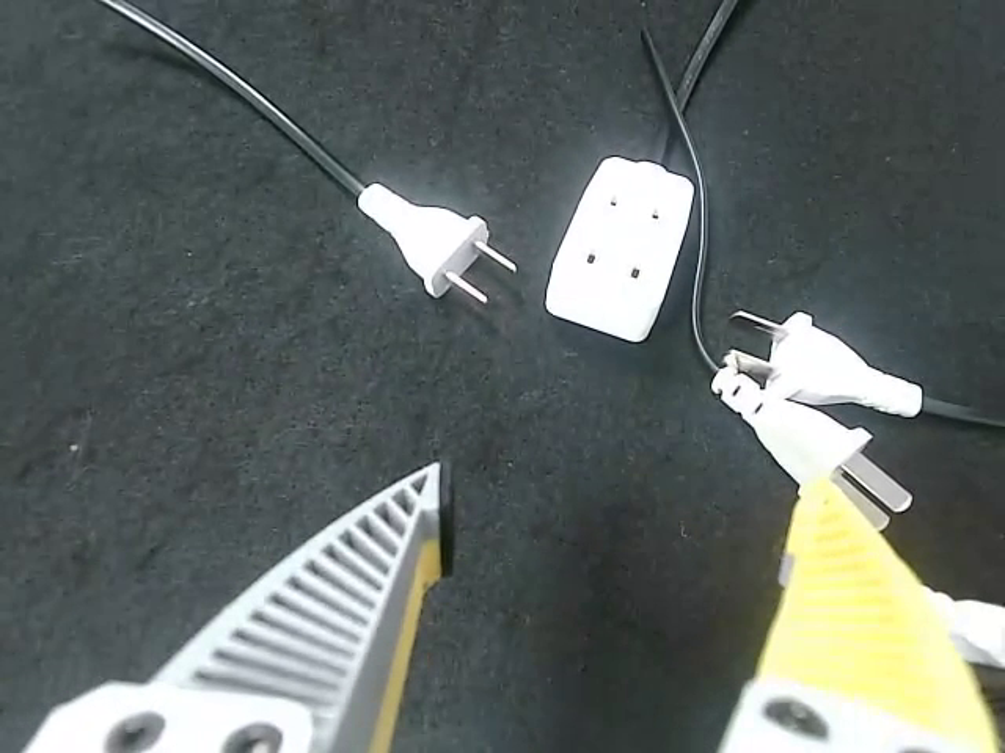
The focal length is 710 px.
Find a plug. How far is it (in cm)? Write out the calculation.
Pixel: (442, 243)
Edge pixels: (406, 261), (461, 216)
Apparent size = √((461 − 406)² + (261 − 216)²) = 71 px
Actual size ≈ 2.0 cm
Distance from the camera = focal length × actual size ÷ apparent size = 710 × 2.0 ÷ 71 = 20.0 cm
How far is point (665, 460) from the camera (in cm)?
18.7
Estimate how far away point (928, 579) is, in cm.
17.6
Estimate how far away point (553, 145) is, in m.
0.225
